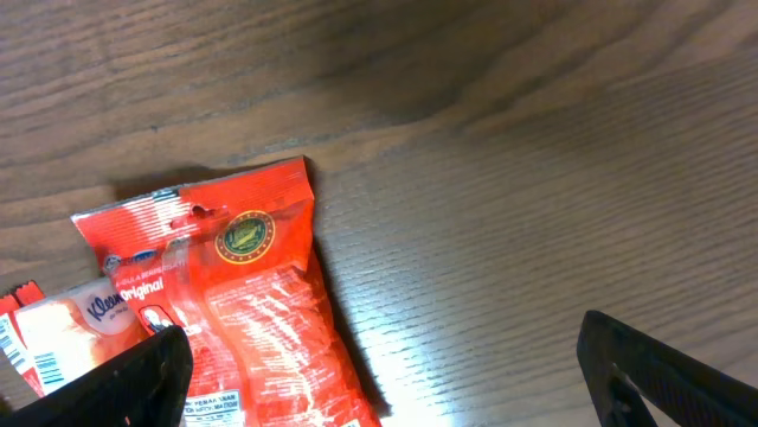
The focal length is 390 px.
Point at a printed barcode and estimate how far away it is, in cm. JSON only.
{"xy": [51, 375], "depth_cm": 16.1}
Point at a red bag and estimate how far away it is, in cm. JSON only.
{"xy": [204, 244], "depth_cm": 18.1}
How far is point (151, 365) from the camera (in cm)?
8.0
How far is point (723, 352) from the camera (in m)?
0.211
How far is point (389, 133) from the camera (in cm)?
20.1
